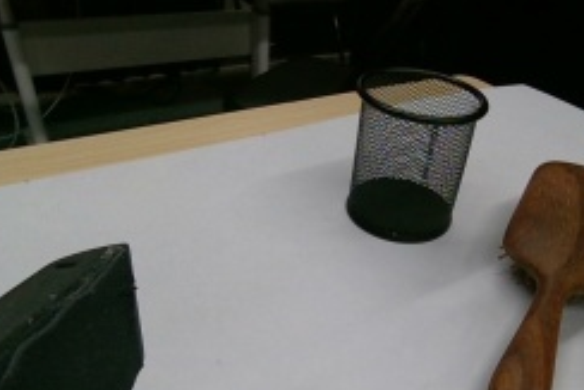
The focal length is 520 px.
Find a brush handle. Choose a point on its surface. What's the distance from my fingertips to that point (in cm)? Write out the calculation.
Where the fingertips would meet: at (403, 272), depth ~ 11.2 cm
Brush handle: at (522, 372), depth ~ 26.5 cm
Ahead = object depth - fingertip depth = 26.5 - 11.2 = 15.3 cm
Right of the fingertips ~ 7.5 cm
Down from the fingertips ~ 5.4 cm
Distance = sqrt(ahead**2 + right**2 + down**2) = sqrt(15.3**2 + 7.5**2 + 5.4**2) = 17.9 cm
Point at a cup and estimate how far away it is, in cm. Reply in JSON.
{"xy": [400, 137], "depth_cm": 33.0}
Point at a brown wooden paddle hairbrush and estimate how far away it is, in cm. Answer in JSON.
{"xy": [578, 218], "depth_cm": 34.9}
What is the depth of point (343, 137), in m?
0.51
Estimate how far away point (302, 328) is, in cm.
30.3
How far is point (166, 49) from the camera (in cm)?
154.4
